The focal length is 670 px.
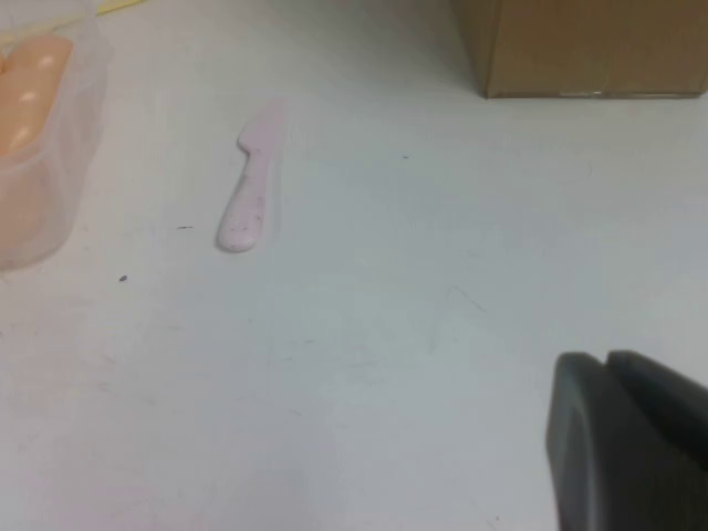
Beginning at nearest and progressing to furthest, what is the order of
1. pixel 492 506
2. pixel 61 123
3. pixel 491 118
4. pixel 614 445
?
1. pixel 614 445
2. pixel 492 506
3. pixel 61 123
4. pixel 491 118

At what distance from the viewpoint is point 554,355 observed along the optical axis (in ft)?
0.942

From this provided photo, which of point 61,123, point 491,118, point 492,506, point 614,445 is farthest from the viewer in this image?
point 491,118

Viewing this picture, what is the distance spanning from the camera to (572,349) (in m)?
0.290

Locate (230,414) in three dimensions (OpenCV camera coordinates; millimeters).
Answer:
(-46, 56, 267)

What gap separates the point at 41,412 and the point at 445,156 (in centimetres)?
26.1

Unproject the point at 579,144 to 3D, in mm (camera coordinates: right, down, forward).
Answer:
(144, -79, 413)

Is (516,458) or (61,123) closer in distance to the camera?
(516,458)

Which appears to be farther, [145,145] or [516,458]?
[145,145]

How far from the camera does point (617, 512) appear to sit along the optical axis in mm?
68

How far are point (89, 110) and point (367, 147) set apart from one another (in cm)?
17.7

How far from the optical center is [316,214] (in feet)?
1.201

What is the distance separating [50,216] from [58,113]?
5.7 cm

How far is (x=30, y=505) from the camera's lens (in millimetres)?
240

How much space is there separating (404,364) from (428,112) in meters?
0.222

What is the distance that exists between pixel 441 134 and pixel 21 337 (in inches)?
10.58

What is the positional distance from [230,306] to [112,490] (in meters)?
0.098

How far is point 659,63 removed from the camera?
437 mm

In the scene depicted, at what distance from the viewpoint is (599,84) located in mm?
448

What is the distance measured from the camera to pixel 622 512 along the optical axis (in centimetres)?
6.8

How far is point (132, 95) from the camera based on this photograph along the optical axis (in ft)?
1.548

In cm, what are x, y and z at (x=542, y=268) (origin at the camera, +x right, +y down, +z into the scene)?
(9.7, -0.2, 32.9)

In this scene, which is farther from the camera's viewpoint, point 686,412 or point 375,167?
point 375,167
